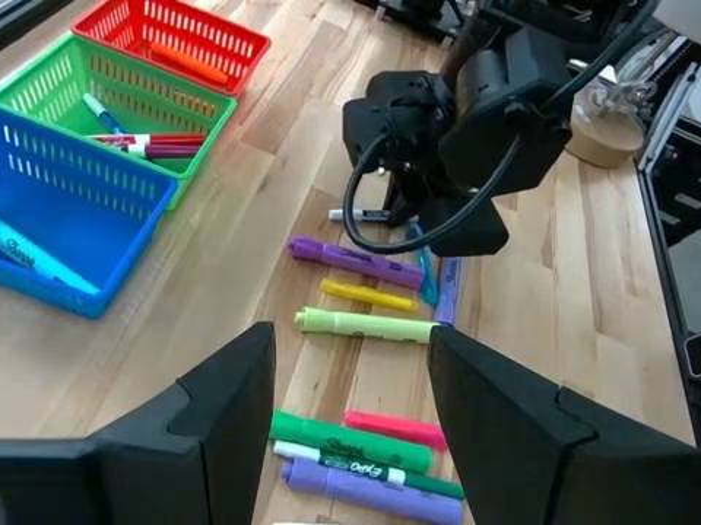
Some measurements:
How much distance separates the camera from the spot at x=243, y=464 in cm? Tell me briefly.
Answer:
About 7.5 centimetres.
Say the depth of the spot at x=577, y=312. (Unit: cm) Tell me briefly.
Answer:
Depth: 48.5 centimetres.
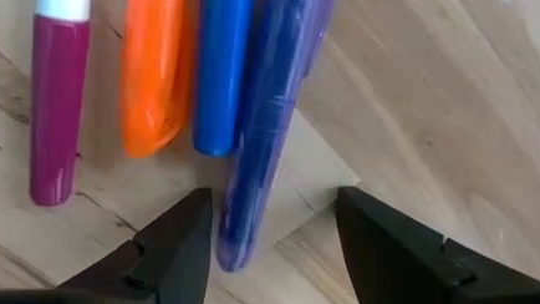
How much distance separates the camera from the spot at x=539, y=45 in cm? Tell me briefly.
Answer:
About 10.2 centimetres.
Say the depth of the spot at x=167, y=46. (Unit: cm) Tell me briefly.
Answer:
Depth: 8.9 centimetres.
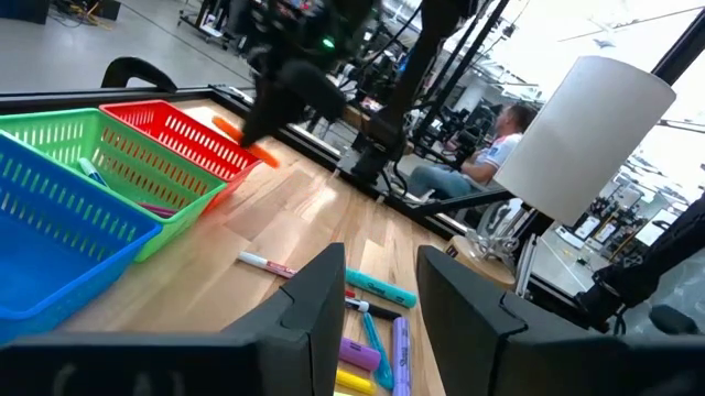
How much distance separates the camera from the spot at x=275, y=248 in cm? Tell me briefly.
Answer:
About 42.4 centimetres.
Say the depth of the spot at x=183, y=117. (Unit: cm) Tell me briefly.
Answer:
Depth: 46.2 centimetres.
